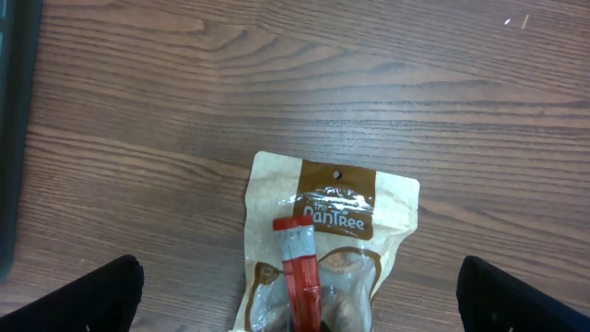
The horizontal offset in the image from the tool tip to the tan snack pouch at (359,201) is six centimetres to the right.
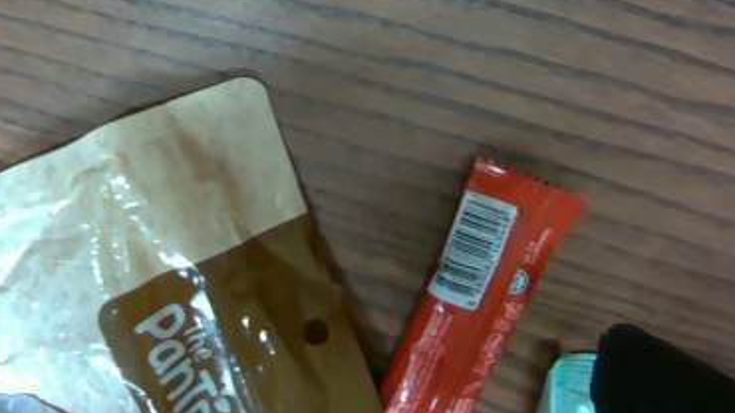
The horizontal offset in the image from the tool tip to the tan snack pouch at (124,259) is four centimetres to the left.
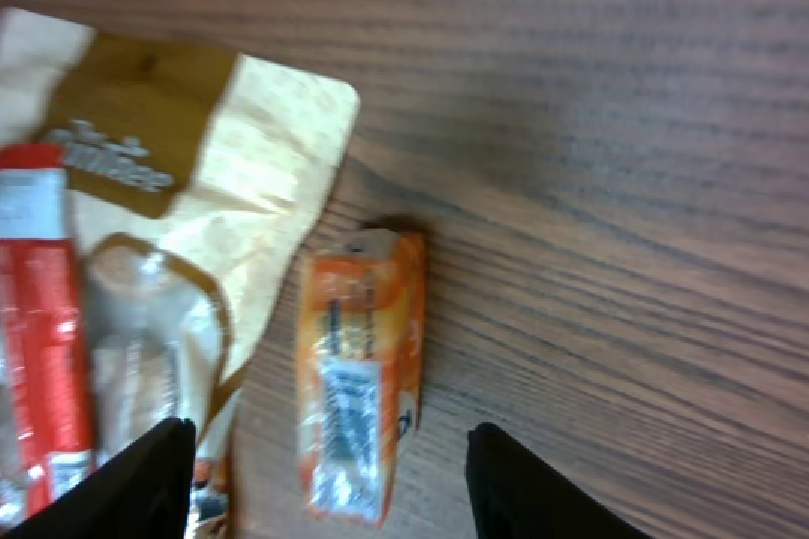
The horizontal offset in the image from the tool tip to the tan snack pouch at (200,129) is five centimetres to the left.
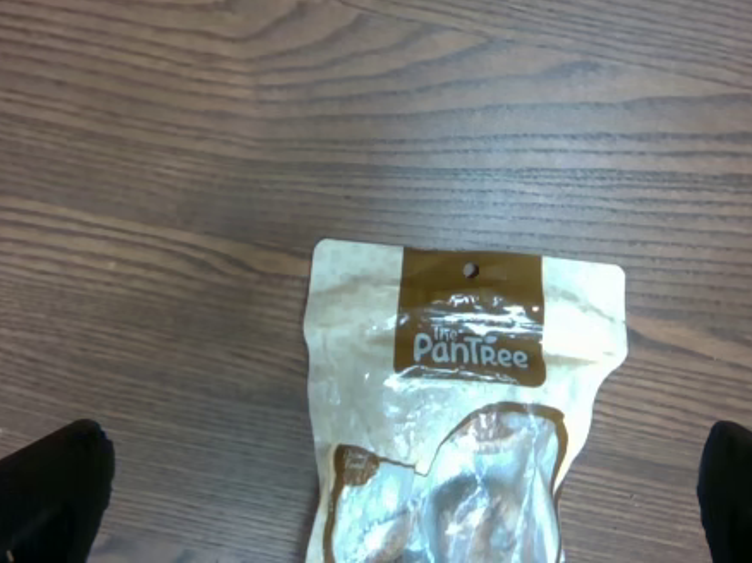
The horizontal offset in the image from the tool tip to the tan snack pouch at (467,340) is three centimetres to the right.
